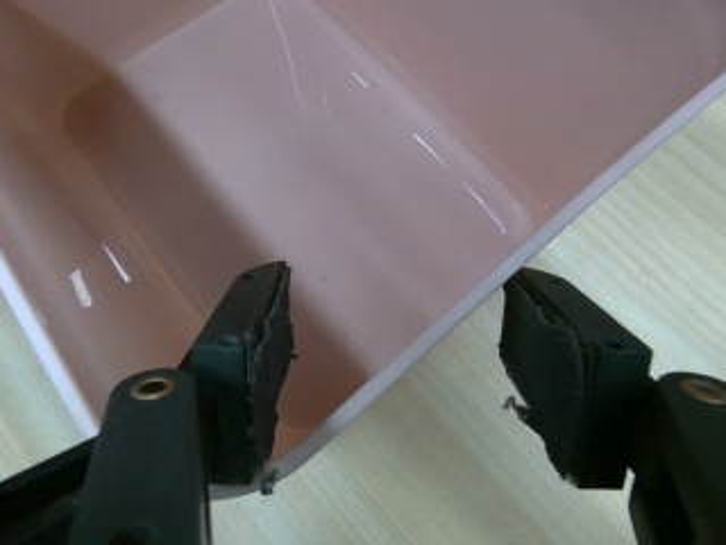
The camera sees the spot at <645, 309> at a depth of 21.2 cm.
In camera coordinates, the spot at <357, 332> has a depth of 20.7 cm.
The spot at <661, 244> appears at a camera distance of 22.1 cm.
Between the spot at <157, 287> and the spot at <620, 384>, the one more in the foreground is the spot at <620, 384>.
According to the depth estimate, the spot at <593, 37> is 13.5 cm from the camera.
